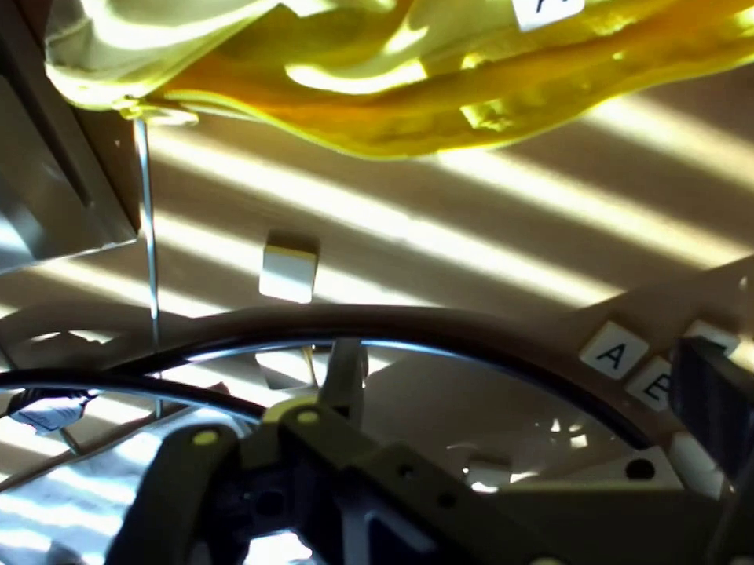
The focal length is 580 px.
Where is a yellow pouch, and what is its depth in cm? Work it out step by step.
Pixel: (392, 94)
Endpoints: (49, 79), (685, 79)
Apparent size = 685 − 49 = 636 px
Real size ≈ 17.2 cm
Depth = focal length × real size ÷ apparent size = 580 × 17.2 ÷ 636 = 15.7 cm
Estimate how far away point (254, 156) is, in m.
0.19
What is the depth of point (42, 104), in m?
0.17
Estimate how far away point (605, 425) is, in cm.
22.4
